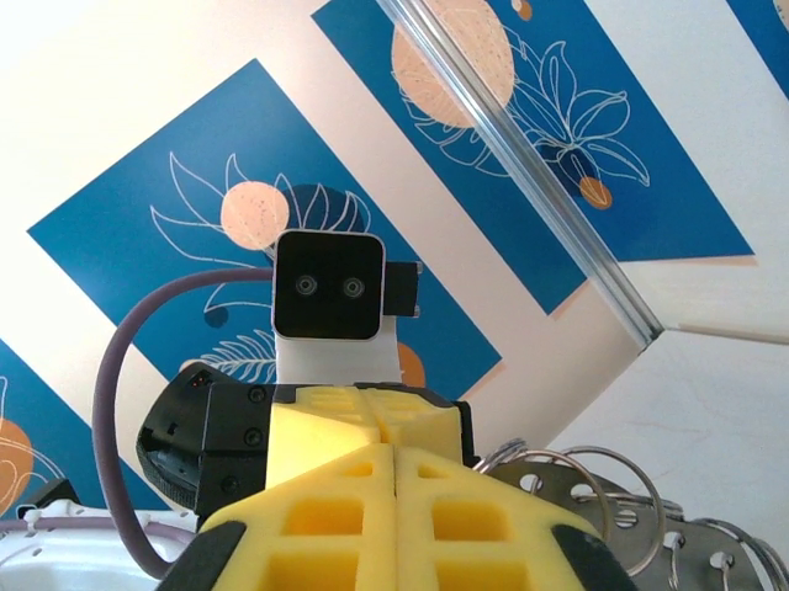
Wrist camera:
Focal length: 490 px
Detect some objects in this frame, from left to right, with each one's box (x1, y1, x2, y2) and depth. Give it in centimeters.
1. blue floral poster: [0, 341, 166, 518]; 68.3 cm
2. blue floral poster: [30, 62, 499, 399]; 72.0 cm
3. blue floral poster: [314, 0, 753, 310]; 61.9 cm

